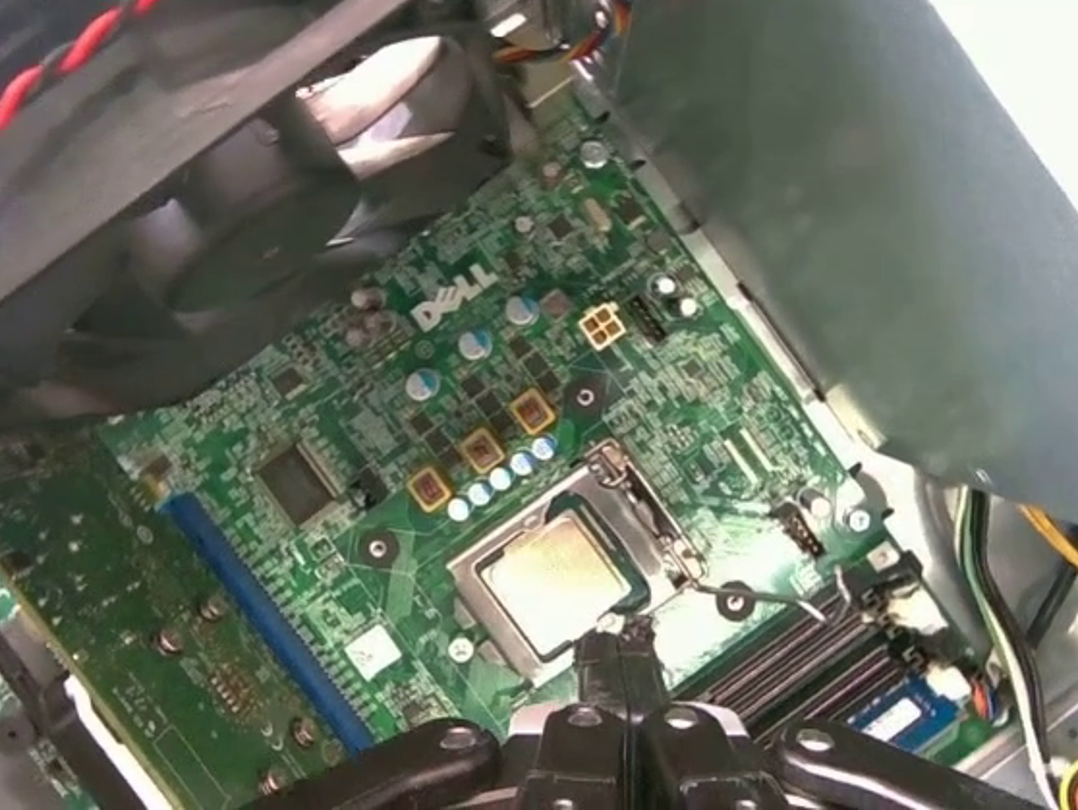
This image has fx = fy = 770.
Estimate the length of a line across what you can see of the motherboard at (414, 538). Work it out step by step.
Physical size ≈ 18.4 cm
Opposite edges: (109, 721), (756, 334)
Apparent size = √((756 − 109)² + (721 − 334)²) = 754 px
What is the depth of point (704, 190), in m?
0.204
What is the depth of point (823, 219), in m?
0.148
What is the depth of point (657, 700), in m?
0.117
